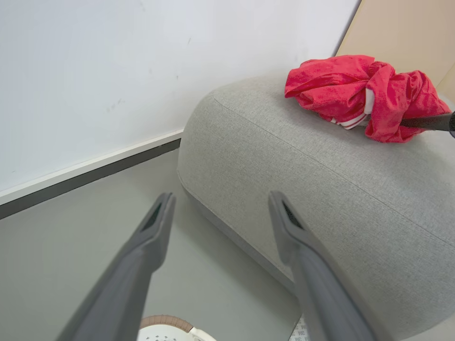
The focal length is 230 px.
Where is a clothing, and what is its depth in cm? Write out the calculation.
Pixel: (334, 92)
Opposite edges: (360, 124), (378, 61)
Apparent size = √((378 − 360)² + (124 − 61)²) = 66 px
Real size ≈ 9.6 cm
Depth = focal length × real size / apparent size = 230 × 9.6 / 66 = 33.5 cm
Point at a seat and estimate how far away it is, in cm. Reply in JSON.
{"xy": [340, 199], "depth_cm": 33.5}
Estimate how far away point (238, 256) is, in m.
0.56
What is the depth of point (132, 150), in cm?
68.0
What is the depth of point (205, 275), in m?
0.52
